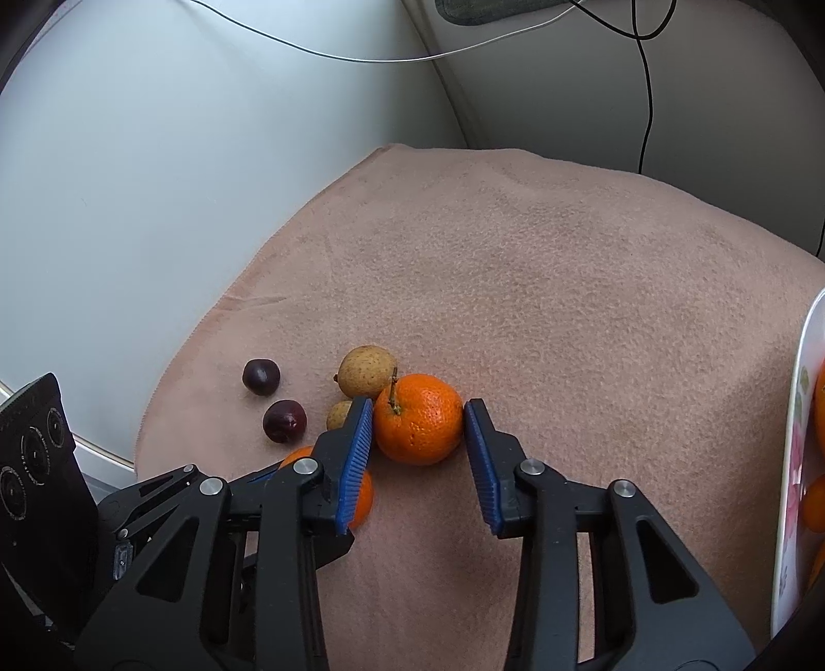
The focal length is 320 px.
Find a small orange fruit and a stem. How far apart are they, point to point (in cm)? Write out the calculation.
Small orange fruit: at (416, 415), depth ≈ 11.1 cm
Stem: at (393, 404), depth ≈ 11.5 cm
Difference in the image plane ≈ 0.9 cm
Depth difference = 11.5 - 11.1 = 0.4 cm
Total distance = √(difference in the image plane² + depth difference²) = √(0.9² + 0.4²) = 1.0 cm
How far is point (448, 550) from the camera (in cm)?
9.9
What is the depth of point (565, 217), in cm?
16.5
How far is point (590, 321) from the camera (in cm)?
12.7
